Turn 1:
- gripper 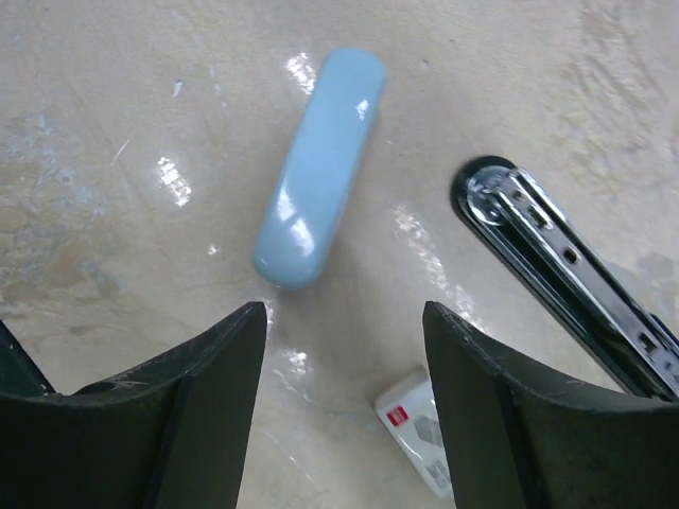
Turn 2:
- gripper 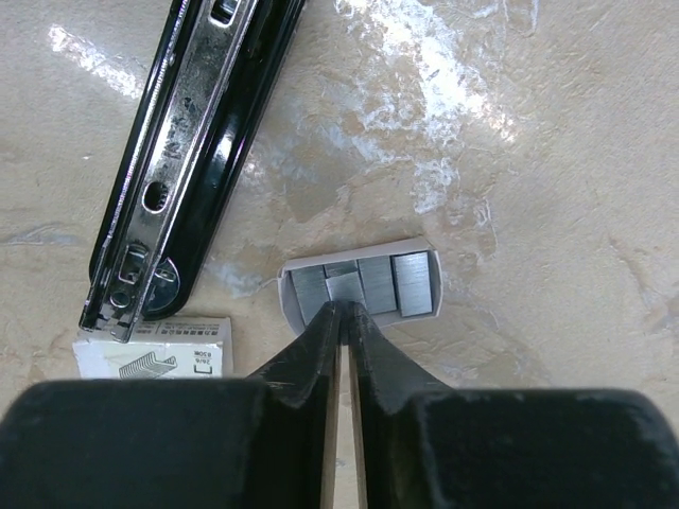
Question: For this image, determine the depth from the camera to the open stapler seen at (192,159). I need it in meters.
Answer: 0.12 meters.

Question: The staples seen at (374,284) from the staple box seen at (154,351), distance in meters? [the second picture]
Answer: 0.09 meters.

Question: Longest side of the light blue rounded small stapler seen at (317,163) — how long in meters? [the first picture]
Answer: 0.10 meters.

